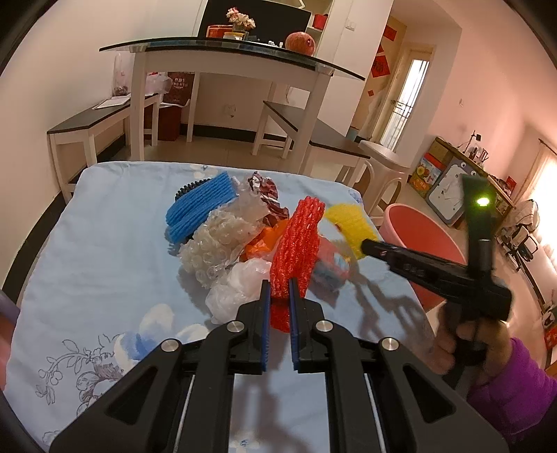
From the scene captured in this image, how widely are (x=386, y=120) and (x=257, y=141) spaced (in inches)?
96.57

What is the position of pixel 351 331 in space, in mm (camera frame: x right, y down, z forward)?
(78, 109, 202)

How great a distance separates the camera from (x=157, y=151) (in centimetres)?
134.2

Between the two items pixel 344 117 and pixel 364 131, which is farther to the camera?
pixel 364 131

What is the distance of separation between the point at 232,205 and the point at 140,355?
160 mm

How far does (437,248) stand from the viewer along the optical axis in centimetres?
38.9

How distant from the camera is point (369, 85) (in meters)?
2.516

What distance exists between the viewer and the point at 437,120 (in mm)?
1804

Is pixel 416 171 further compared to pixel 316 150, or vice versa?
pixel 416 171

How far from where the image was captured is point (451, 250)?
0.357 m

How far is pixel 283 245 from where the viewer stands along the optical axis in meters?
0.137

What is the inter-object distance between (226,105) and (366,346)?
192.5 cm

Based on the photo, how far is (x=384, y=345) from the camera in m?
0.064

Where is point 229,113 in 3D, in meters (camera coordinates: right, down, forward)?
(-0.426, -1.001, 1.627)

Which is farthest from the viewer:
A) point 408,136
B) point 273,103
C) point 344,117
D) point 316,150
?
point 408,136

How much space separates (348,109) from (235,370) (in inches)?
83.29

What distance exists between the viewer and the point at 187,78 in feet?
3.989

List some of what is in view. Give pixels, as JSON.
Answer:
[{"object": "red net", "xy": [296, 244]}]
